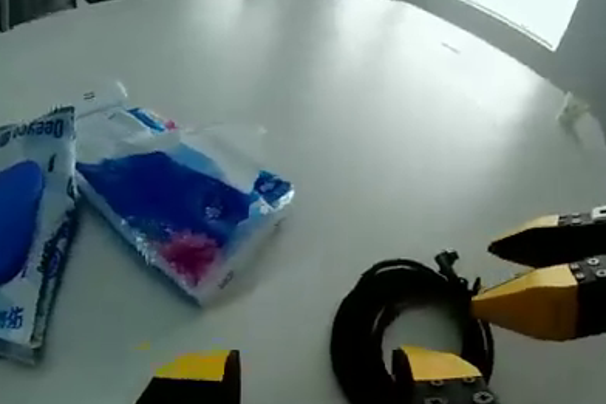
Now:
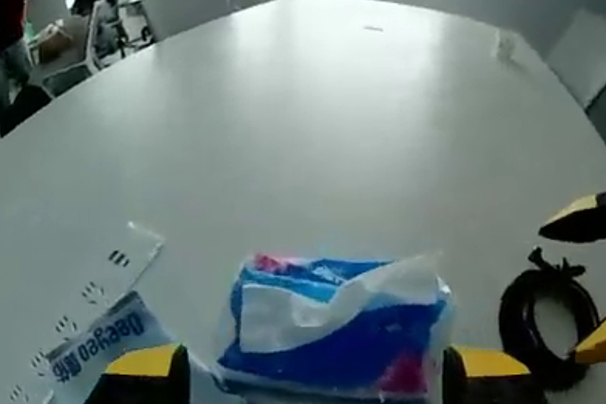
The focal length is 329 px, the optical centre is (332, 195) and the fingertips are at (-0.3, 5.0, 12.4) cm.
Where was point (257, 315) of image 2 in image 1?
[112, 131]
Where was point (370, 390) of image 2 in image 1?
[147, 247]
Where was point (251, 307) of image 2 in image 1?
[114, 125]
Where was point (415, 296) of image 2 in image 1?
[230, 176]
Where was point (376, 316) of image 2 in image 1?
[194, 183]
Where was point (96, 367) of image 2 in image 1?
[16, 144]
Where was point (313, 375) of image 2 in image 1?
[108, 190]
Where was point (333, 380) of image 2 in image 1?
[121, 207]
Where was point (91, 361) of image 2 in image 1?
[16, 139]
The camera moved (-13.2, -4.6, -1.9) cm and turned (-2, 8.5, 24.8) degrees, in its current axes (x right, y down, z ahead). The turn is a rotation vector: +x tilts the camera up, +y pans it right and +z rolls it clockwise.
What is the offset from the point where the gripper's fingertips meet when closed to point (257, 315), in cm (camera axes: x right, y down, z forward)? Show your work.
Same point in image 1: (112, 131)
Lens distortion: too large to triangulate
Depth by eye: about 17.4 cm
Right of the camera: about -4.3 cm
Down from the camera: about 6.7 cm
Offset = (right, down, depth) - fingertips = (-4.3, 6.7, 17.4) - (-0.3, 5.0, 12.4) = (-4.0, 1.7, 5.0) cm
Between the fingers? no
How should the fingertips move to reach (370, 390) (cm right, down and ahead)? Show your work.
Same point in image 1: (147, 247)
Lens distortion: too large to triangulate
Depth by eye: about 17.6 cm
Right of the camera: about 2.3 cm
Down from the camera: about 12.0 cm
Offset = (right, down, depth) - fingertips = (2.3, 12.0, 17.6) - (-0.3, 5.0, 12.4) = (2.6, 7.0, 5.2) cm
Between the fingers? no
